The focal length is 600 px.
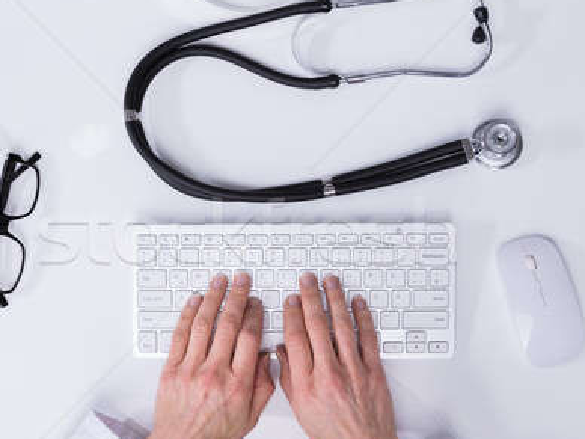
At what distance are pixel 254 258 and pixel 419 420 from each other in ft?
0.90

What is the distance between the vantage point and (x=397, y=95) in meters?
0.72

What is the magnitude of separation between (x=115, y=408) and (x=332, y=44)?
1.65 feet

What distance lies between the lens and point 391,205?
2.33 ft

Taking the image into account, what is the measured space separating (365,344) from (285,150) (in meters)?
0.24

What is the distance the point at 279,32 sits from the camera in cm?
71

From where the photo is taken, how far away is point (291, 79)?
27.2 inches

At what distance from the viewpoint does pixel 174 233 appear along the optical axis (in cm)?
68

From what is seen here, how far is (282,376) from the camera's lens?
2.30 feet

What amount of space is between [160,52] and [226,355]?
36 cm

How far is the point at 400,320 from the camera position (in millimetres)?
693

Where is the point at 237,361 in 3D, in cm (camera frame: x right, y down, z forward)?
(-6, 16, 69)

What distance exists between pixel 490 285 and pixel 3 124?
1.99 ft

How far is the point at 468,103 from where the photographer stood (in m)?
0.72

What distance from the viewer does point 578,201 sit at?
0.72 meters

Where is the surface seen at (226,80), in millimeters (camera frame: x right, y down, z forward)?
(-78, -164, 706)

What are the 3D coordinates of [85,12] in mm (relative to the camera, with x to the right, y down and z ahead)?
(-246, -245, 696)

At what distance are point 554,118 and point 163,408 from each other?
564 millimetres
